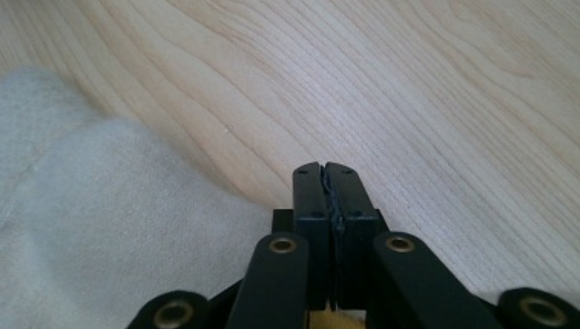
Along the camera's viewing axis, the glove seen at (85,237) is 11.8 cm out.
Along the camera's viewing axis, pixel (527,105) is 13.9 cm out.
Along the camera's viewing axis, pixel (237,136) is 13.9 cm out.
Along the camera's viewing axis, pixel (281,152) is 13.5 cm out.
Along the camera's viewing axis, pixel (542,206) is 12.4 cm out.
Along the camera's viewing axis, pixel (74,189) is 12.0 cm out.
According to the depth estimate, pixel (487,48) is 15.0 cm from the camera.
